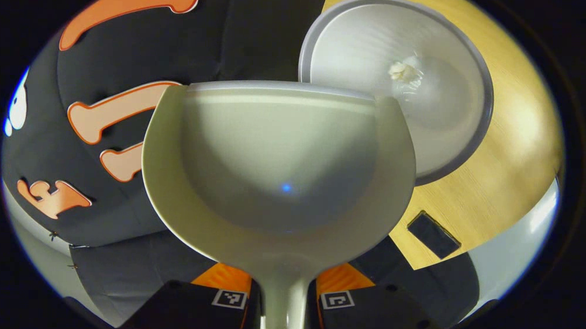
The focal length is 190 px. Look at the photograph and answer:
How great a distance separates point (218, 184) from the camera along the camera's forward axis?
0.144 metres

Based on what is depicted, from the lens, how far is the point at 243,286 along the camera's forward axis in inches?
2.94

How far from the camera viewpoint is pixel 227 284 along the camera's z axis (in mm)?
75

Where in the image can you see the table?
(514, 128)

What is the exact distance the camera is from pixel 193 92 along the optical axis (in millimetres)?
135

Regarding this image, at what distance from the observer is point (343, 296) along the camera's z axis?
6.3 cm

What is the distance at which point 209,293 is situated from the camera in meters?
0.059

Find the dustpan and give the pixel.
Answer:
[281,169]
